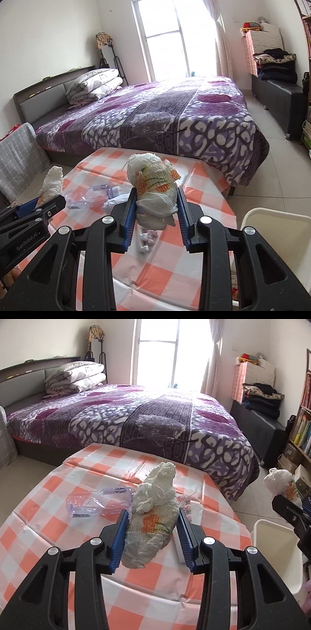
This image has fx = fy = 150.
The distance between the lens and the table seen at (169, 263) is 226 millimeters.
The distance between the lens and point (257, 90) is 1512 millimeters.
The distance between the lens and point (50, 73) is 1451 millimeters.
The distance between the lens and point (146, 251) is 247 millimeters.
The distance between the lens and point (203, 245) is 64 millimeters.
The distance between the lens and point (88, 140) is 754 millimeters.
Point (199, 34) lies at roughly 1718 millimeters from the camera.
